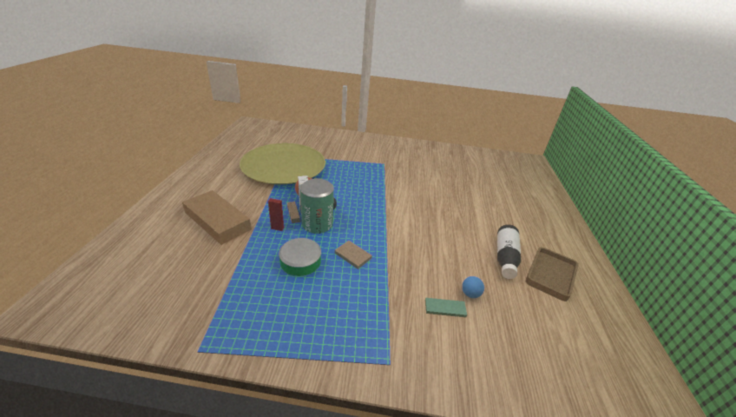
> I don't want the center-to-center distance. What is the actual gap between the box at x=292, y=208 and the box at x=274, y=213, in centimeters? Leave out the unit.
2.4
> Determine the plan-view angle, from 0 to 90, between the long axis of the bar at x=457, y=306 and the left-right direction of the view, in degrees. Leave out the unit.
4
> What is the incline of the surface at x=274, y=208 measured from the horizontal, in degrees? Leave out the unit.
90
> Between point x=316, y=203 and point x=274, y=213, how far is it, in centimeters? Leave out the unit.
10.2
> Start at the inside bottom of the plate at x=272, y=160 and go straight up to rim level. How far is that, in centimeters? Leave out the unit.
1.5
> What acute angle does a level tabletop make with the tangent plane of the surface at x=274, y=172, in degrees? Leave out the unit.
0
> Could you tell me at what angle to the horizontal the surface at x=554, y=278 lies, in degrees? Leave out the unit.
0
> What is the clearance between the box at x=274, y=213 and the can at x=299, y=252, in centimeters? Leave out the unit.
7.0
